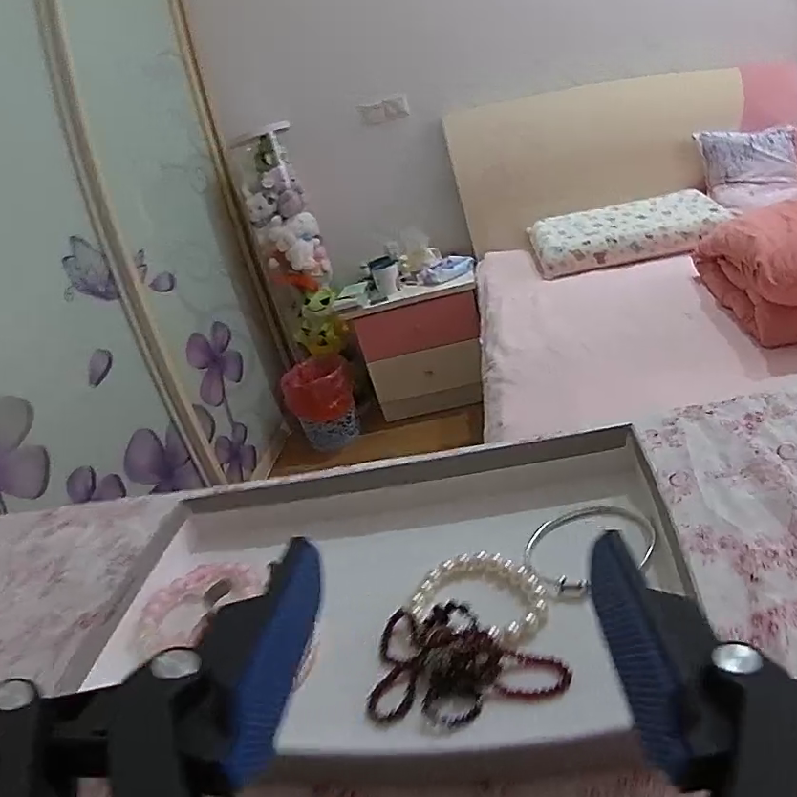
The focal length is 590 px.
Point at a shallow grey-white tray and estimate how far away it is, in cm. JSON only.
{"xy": [380, 525], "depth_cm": 37.1}
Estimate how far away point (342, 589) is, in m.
0.327
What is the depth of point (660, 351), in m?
1.189
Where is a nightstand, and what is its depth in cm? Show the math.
Position in the image: (418, 339)
Edge pixels: (406, 287), (432, 411)
Apparent size = sqrt((432 - 406)^2 + (411 - 287)^2) = 127 px
True size ≈ 46.2 cm
Depth = focal length * true size / apparent size = 590 * 46.2 / 127 = 214.6 cm
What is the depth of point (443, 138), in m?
2.072
